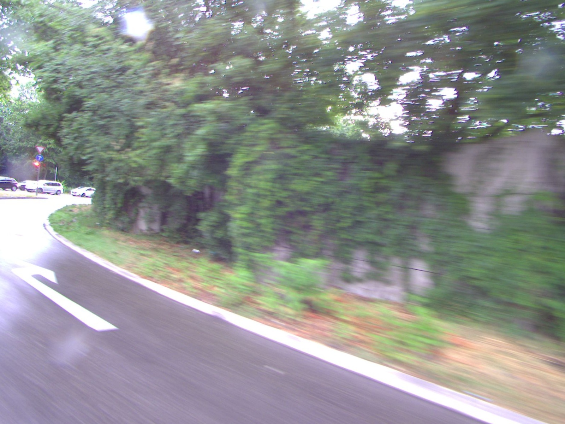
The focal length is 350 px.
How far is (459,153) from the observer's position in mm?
6955

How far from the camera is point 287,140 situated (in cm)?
735

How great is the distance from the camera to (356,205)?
24.6 feet

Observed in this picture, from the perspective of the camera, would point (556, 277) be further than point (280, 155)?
No

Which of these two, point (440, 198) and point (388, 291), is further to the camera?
point (388, 291)

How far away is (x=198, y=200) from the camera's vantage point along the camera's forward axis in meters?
13.7

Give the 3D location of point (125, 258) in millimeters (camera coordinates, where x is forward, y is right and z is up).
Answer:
(8637, -3943, -1116)

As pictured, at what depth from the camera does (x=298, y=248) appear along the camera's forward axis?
7678 mm

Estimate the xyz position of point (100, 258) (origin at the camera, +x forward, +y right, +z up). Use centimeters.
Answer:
(883, -469, -114)

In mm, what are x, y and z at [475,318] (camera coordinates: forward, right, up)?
(5864, 3211, -1707)

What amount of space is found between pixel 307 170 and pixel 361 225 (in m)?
1.70

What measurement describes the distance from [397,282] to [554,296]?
2.65m

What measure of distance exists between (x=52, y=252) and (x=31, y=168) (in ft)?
200

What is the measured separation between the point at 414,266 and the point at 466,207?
1542mm

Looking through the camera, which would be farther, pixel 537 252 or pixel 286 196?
pixel 286 196

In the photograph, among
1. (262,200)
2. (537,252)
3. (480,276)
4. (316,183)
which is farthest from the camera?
(316,183)

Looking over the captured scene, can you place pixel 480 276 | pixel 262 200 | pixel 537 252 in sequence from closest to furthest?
pixel 537 252 < pixel 480 276 < pixel 262 200

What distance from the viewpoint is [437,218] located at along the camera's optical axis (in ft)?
22.1

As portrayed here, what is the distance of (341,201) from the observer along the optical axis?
7752 mm

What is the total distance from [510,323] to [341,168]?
4.03 m

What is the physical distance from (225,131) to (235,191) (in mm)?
1222

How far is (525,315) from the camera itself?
5.19 metres

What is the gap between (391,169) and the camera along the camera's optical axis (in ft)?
24.3
